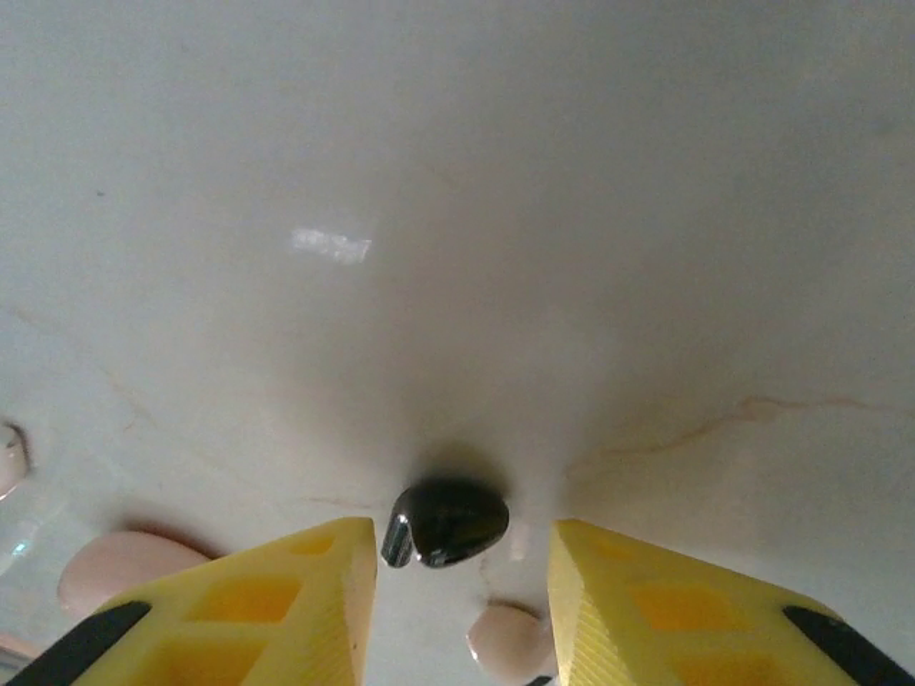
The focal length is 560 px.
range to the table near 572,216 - 6 cm
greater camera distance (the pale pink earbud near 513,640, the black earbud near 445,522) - the pale pink earbud
